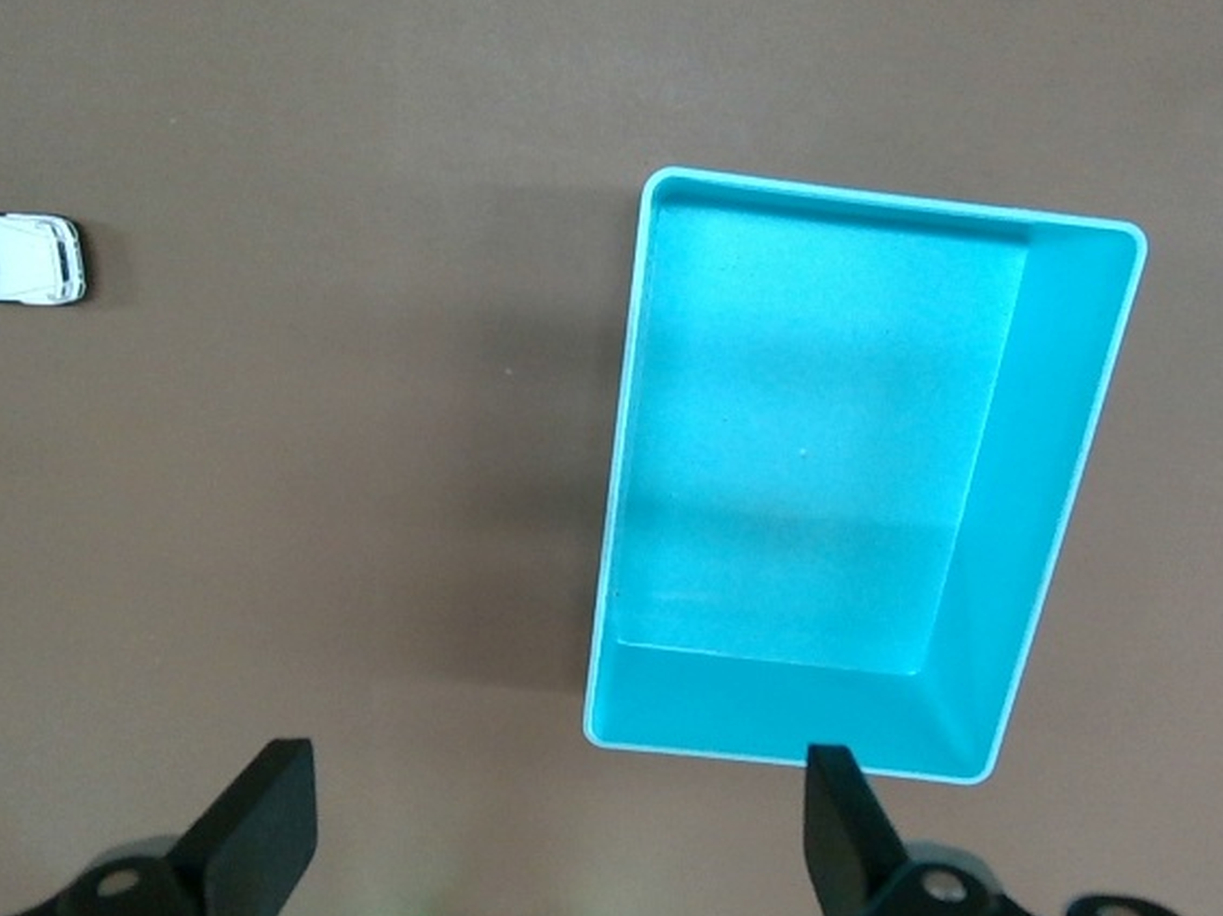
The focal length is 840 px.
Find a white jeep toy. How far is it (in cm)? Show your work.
Position in the image: (7, 258)
Opposite edges: (7, 212), (7, 303)
Apparent size = 303 - 212 = 91 px
Physical size ≈ 5.1 cm
Depth = focal length · physical size / apparent size = 840 · 5.1 / 91 = 47.1 cm
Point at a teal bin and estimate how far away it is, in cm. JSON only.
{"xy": [1068, 478], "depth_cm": 43.0}
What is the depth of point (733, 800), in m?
0.616
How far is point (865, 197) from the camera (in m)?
0.393
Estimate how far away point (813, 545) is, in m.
0.552
